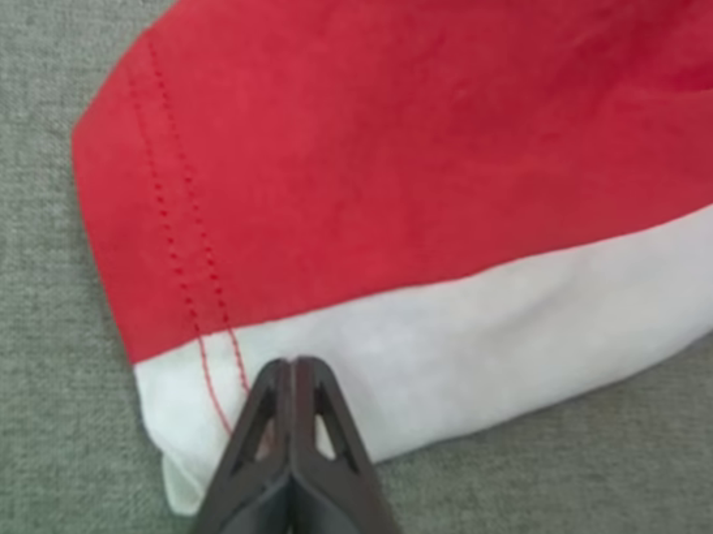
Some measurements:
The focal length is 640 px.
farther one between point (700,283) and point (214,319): point (700,283)
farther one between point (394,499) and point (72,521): point (394,499)
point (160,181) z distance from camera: 11 cm
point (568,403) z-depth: 13 cm
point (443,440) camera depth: 11 cm
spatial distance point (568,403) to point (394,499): 4 cm
